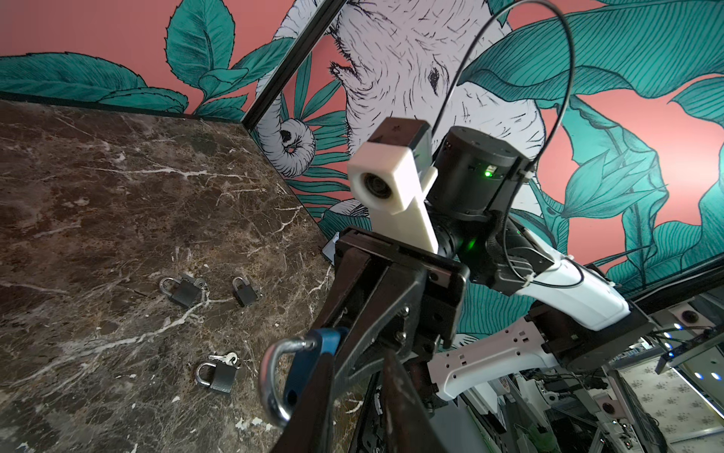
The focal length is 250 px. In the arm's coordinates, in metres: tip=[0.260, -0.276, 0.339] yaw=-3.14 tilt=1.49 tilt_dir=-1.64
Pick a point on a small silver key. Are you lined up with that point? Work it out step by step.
Small silver key: at (225, 358)
Spot straight below the gripper: below the picture
Offset right in the picture ≈ 0.049 m
Offset up in the picture ≈ 0.159 m
Picture right, in the arm's axes = (cos(yaw), sin(yaw)) = (cos(-3.14), sin(-3.14)) = (-1.000, -0.002)
Picture up, in the arm's axes = (-sin(yaw), cos(yaw)) = (0.002, -1.000)
Move = offset right × picture right + offset up × picture up = 0.049 × (-1.000, -0.002) + 0.159 × (0.002, -1.000) = (-0.049, -0.159) m
Target = tip + move = (0.260, -0.276) + (-0.049, -0.159) = (0.211, -0.435) m
Distance to move = √((-0.049)² + (-0.159)²) = 0.166 m
Lined up (within 0.02 m)? 0.166 ≥ 0.02, so no
